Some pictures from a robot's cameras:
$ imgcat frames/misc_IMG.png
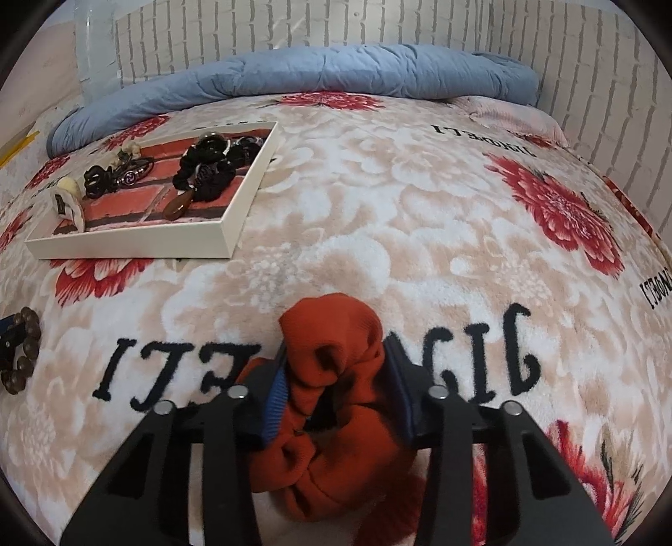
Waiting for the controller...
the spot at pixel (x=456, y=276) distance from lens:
17 centimeters
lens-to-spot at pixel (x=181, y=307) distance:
15 centimeters
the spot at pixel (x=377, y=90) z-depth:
61 centimeters
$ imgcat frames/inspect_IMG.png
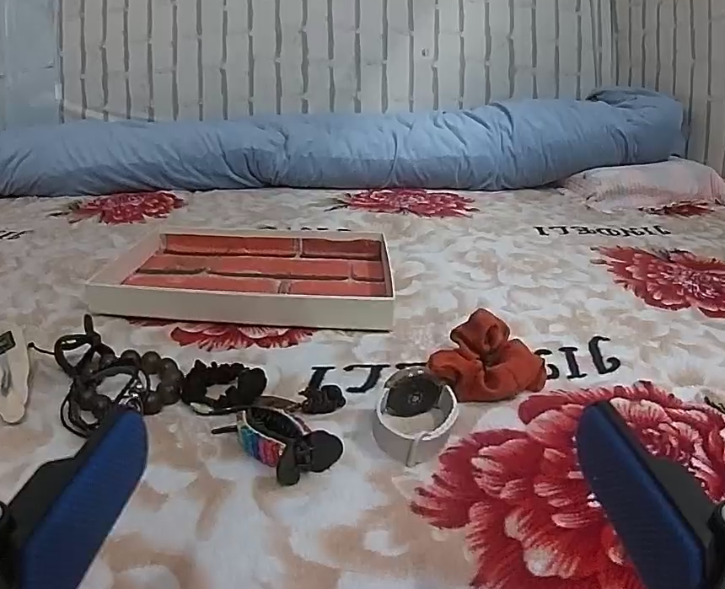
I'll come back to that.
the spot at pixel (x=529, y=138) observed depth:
112 centimeters
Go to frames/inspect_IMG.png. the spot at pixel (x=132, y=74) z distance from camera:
140 centimeters
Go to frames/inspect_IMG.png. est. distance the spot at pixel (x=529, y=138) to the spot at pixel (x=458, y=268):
61 centimeters
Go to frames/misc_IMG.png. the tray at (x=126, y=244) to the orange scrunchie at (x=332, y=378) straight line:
19 centimeters
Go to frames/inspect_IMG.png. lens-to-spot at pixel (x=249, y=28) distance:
139 centimeters
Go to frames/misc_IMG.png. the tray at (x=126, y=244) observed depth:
16 centimeters
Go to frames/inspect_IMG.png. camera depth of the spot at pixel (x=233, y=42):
140 centimeters
